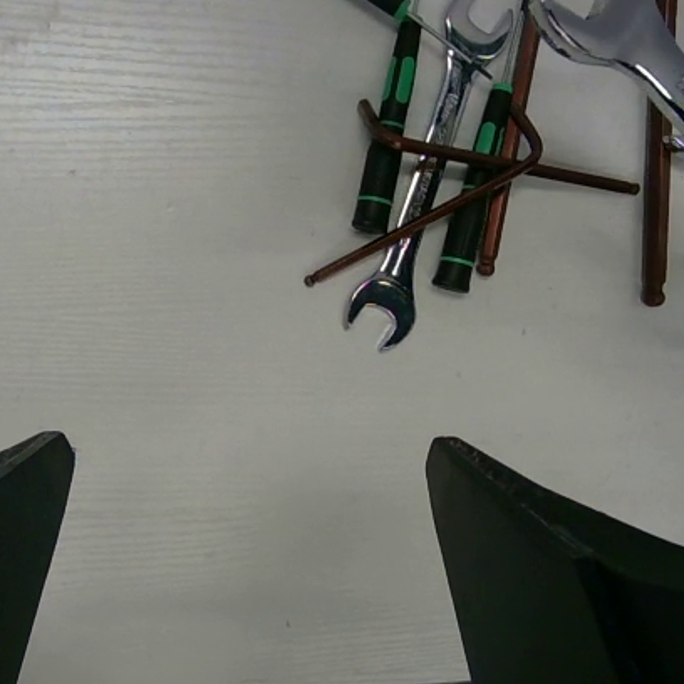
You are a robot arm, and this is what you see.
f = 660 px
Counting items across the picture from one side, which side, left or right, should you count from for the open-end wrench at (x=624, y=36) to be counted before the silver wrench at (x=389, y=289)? right
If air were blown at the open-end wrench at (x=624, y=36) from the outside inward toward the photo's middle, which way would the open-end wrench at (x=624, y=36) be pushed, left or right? left
